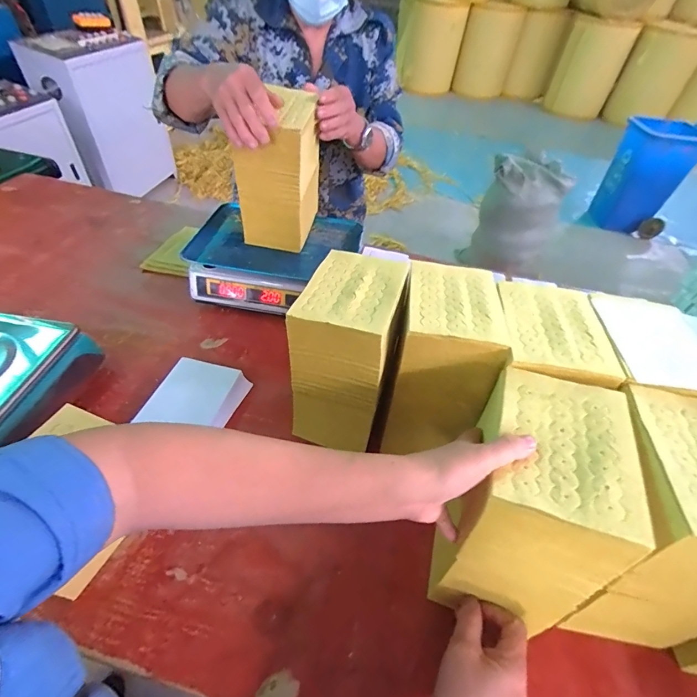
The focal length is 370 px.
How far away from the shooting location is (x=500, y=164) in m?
1.978

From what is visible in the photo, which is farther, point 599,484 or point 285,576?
point 285,576

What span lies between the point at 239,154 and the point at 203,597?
25.03 inches

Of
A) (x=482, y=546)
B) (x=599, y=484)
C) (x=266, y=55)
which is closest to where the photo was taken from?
(x=599, y=484)

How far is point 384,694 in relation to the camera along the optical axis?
38.2 centimetres

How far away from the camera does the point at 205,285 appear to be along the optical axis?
71.8 centimetres

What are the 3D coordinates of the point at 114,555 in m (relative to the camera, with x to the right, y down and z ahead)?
(-0.283, 0.250, 0.449)

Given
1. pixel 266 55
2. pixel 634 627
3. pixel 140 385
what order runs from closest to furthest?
pixel 634 627 < pixel 140 385 < pixel 266 55

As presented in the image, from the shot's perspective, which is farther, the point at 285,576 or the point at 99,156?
the point at 99,156

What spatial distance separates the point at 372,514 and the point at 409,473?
0.046 metres

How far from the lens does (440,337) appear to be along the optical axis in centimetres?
42.5

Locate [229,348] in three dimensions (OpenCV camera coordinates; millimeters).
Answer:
(-223, 1, 700)

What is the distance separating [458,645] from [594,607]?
0.507ft

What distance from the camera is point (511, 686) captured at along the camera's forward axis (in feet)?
1.087

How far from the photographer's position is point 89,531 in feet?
0.750

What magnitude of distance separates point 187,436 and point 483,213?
2272 millimetres

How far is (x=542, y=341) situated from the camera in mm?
431

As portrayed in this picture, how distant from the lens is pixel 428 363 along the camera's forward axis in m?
0.451

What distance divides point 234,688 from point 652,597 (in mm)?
421

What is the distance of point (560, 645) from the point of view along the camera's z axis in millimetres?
422

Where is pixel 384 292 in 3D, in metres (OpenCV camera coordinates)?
(0.046, -0.071, 0.470)

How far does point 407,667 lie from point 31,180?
133.1 cm

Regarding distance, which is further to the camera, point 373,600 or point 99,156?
point 99,156
